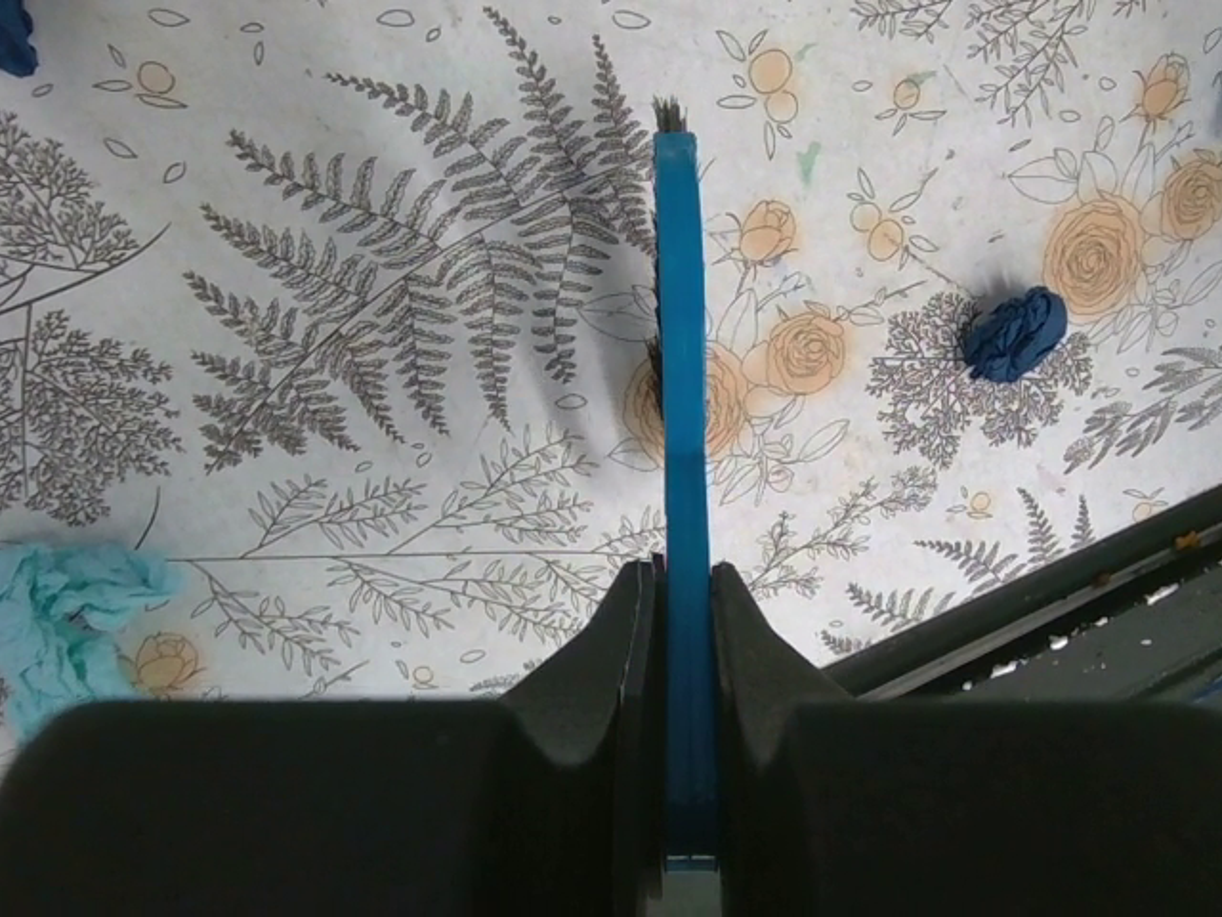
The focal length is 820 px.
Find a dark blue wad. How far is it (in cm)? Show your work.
Pixel: (1014, 331)
Edges: (998, 304), (1034, 369)
Size in the image = sqrt((1034 - 998)^2 + (369 - 304)^2) = 74 px
Real size ≈ 2.5 cm
Depth = focal length * real size / size in the image = 820 * 2.5 / 74 = 27.7 cm
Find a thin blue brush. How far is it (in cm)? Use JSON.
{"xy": [682, 383], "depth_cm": 14.9}
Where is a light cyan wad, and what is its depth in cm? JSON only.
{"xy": [58, 602], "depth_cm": 21.3}
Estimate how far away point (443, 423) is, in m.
0.24
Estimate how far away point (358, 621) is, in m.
0.25
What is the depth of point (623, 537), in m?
0.27
